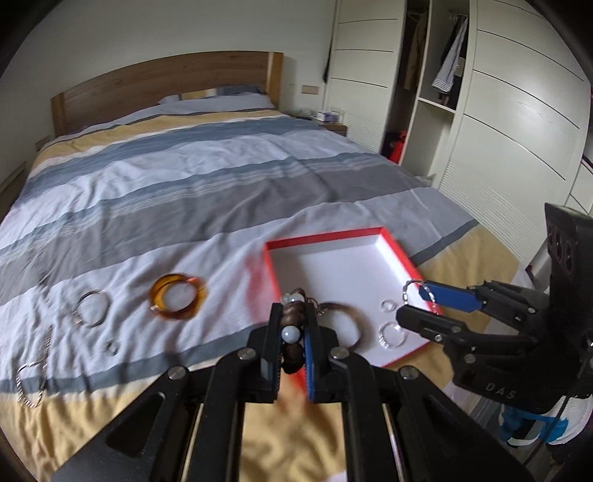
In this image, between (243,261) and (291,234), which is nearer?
(243,261)

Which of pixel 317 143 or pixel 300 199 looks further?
pixel 317 143

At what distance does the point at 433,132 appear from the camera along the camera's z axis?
4.422 feet

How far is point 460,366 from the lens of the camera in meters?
0.085

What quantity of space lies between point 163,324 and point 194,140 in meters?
0.777

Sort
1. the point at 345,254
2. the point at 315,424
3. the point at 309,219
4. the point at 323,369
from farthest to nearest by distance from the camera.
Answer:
the point at 309,219, the point at 345,254, the point at 315,424, the point at 323,369

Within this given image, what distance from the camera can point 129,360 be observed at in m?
0.191

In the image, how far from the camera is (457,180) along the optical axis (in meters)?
1.023

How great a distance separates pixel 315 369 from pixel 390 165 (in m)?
0.769

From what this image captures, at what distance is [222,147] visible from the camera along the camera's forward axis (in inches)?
27.55

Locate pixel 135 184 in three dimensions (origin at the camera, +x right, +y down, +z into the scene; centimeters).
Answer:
(-42.4, -17.6, 48.6)

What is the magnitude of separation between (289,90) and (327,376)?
2.102 metres

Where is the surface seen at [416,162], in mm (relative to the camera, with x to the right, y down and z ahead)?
(945, -675, 1483)

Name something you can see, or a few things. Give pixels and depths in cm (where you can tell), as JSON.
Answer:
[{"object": "small ring", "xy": [111, 349]}, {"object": "thin metal bangle", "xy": [91, 308]}, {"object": "chain necklace", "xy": [31, 375]}, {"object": "shallow red-rimmed box", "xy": [398, 252], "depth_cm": 33.3}, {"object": "bed", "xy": [208, 193], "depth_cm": 46.5}, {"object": "amber bangle", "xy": [176, 301]}]

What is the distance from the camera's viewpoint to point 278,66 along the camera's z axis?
4.464ft

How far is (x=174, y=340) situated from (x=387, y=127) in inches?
67.81

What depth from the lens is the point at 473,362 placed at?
3.11 inches

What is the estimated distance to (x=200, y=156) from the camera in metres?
0.634
